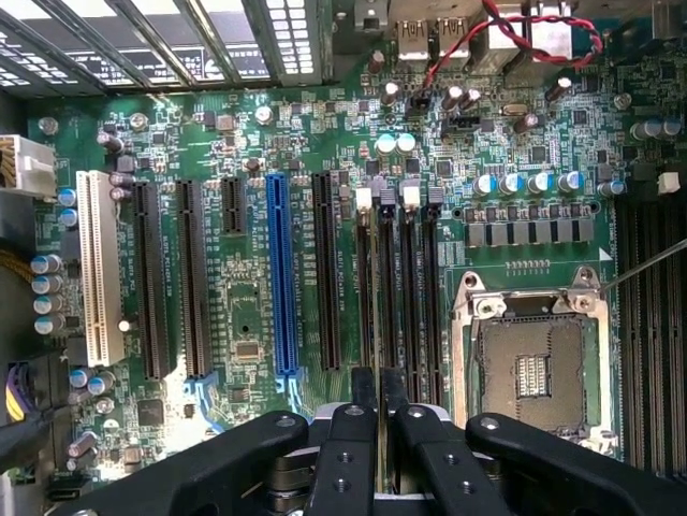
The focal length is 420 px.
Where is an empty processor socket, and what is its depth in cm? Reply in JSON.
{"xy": [535, 360], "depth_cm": 20.3}
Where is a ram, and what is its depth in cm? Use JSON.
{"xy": [377, 325], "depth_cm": 19.5}
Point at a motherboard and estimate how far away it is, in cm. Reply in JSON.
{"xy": [242, 323], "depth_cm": 20.2}
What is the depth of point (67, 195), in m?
0.191
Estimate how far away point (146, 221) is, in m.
0.191
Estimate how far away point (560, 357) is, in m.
0.203
